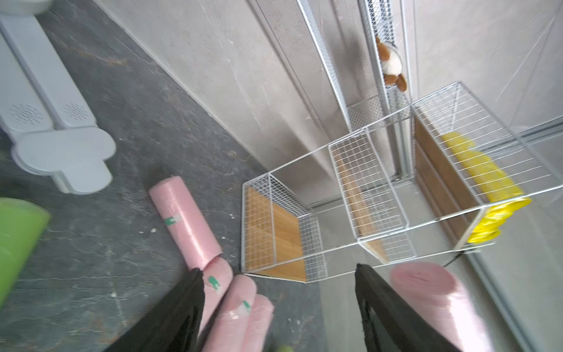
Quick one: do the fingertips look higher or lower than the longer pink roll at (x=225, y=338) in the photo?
Higher
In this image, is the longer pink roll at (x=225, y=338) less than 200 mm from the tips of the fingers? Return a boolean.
False
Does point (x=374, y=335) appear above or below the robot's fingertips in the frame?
Below
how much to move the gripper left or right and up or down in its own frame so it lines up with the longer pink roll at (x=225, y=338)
Left by 76 mm, down by 231 mm
